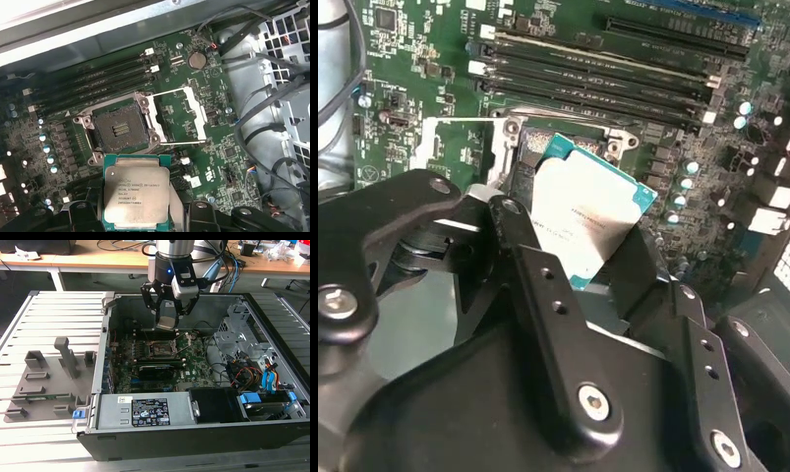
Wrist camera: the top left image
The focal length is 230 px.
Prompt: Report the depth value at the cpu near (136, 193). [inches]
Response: 5.8 inches

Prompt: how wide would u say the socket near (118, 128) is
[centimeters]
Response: 5.9 centimeters

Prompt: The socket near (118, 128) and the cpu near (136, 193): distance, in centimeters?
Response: 13.9 centimeters

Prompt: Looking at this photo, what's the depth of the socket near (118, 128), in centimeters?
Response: 28.3 centimeters

